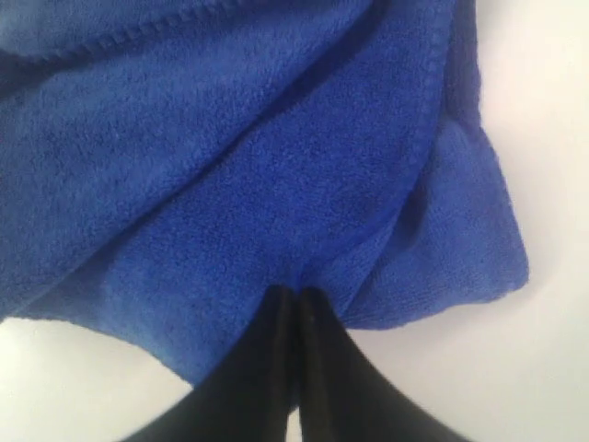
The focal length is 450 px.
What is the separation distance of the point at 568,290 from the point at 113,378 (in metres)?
0.165

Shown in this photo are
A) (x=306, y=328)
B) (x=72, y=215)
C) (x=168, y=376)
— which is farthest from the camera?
(x=168, y=376)

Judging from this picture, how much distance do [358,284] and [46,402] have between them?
13.2 cm

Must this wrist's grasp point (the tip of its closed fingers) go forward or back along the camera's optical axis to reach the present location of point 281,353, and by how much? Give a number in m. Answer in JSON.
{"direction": "back", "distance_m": 0.036}

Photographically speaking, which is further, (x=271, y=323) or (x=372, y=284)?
(x=372, y=284)

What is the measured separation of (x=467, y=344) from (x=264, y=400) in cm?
11.0

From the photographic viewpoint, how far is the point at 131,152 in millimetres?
137

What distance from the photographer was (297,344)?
0.100 meters

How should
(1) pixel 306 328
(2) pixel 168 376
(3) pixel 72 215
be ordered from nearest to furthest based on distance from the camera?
(1) pixel 306 328
(3) pixel 72 215
(2) pixel 168 376

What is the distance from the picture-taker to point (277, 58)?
0.136 metres

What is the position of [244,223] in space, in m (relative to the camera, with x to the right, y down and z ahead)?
(-0.015, 0.006, 0.140)

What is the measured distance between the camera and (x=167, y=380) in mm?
169

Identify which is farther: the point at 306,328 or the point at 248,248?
the point at 248,248

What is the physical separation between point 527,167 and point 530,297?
45 millimetres

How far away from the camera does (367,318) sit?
139mm

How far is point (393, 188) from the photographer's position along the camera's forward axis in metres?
0.138

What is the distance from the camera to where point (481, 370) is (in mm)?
155

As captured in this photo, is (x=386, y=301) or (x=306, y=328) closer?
(x=306, y=328)

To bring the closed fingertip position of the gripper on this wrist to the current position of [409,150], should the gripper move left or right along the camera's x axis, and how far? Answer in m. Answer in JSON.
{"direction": "right", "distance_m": 0.036}

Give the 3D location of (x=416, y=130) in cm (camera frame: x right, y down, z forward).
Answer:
(3.8, -2.2, 14.0)

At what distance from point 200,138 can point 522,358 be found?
0.419 feet

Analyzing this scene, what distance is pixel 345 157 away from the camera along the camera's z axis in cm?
14.1

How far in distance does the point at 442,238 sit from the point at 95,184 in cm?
10.5

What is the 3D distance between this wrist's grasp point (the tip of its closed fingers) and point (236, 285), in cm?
2.2

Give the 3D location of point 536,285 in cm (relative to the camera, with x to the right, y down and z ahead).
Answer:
(8.2, 2.8, 15.4)

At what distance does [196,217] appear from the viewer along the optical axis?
0.140 meters

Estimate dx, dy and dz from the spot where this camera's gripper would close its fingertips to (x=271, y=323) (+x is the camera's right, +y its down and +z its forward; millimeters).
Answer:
(-4, -7, -26)
